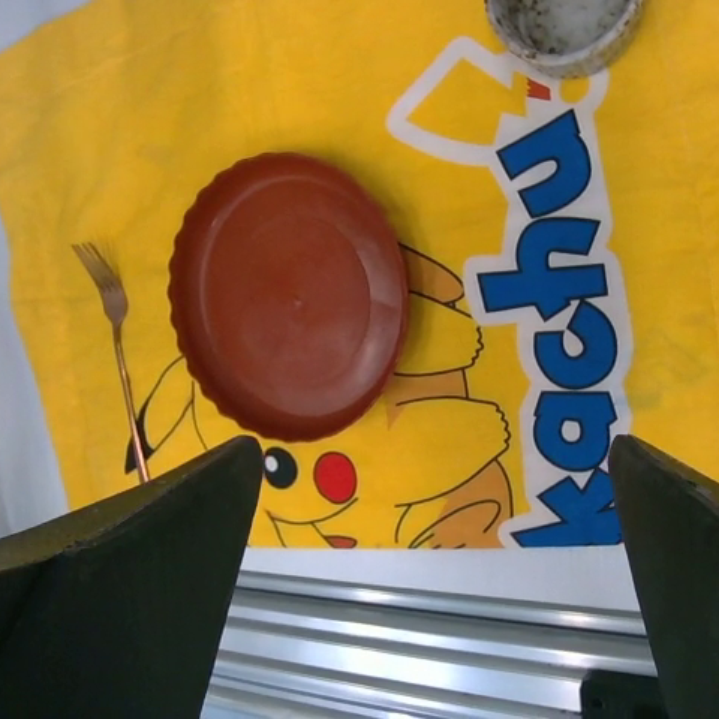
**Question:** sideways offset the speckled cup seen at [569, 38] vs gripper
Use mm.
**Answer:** right by 64 mm

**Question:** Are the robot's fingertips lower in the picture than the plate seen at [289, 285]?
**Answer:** yes

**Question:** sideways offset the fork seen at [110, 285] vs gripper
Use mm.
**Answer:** left by 243 mm

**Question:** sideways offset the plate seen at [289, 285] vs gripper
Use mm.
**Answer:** left by 95 mm

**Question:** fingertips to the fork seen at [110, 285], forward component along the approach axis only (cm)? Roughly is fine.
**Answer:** 24 cm

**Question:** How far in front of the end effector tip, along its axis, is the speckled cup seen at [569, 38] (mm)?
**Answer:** 225 mm

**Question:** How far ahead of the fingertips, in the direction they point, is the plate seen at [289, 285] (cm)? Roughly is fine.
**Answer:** 20 cm

